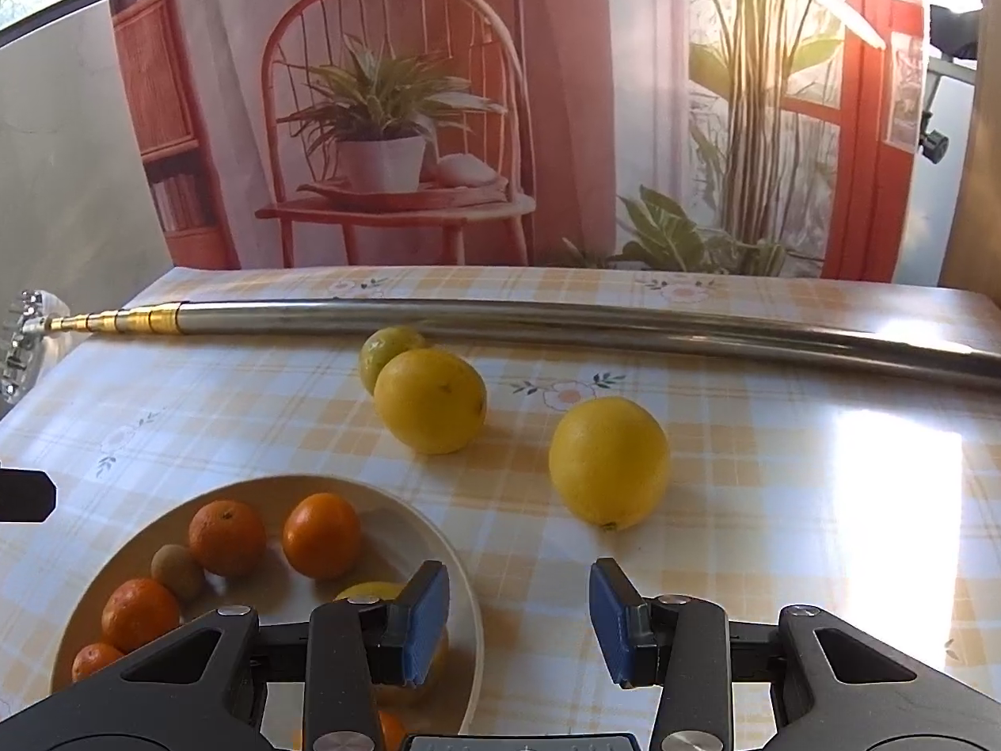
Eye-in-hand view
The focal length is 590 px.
Which side of the yellow-green fruit near x=610, y=450 is the inner side, facing the yellow lemon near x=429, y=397, in the image, right or left? left
If this photo were rotated 90 degrees counterclockwise, would the yellow lemon be below or above the yellow-green fruit near x=610, y=450? below
